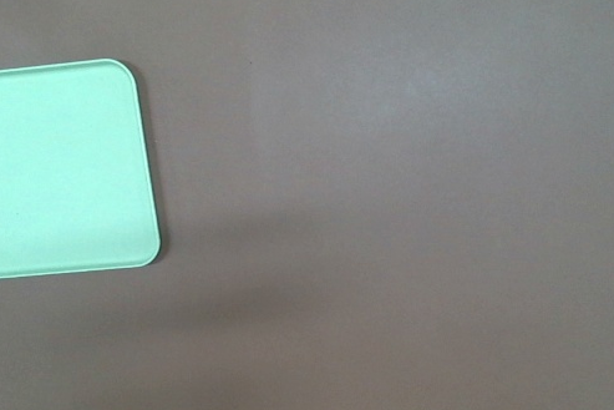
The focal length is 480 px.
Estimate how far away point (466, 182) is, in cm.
61.6
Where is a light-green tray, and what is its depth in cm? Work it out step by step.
Position in the image: (33, 180)
Endpoints: (20, 69), (37, 275)
Size in pixels = sqrt((37 - 20)^2 + (275 - 69)^2) = 207 px
Real size: about 26.9 cm
Distance = focal length * real size / size in pixels = 480 * 26.9 / 207 = 62.4 cm
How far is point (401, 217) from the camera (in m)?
0.628
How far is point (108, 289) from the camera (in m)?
0.661
